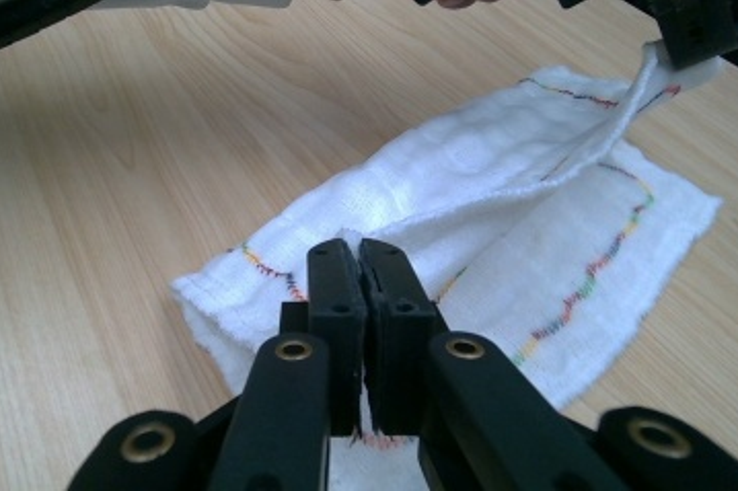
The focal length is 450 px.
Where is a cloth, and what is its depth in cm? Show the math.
Position in the image: (545, 227)
Endpoints: (419, 125), (560, 406)
Span in the image = sqrt((560 - 419)**2 + (406 - 125)**2) = 314 px
True span ~ 15.6 cm
Depth = focal length * true span / span in the image = 450 * 15.6 / 314 = 22.4 cm
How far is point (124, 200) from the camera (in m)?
0.215
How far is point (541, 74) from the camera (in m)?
0.309
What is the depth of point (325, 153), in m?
0.251
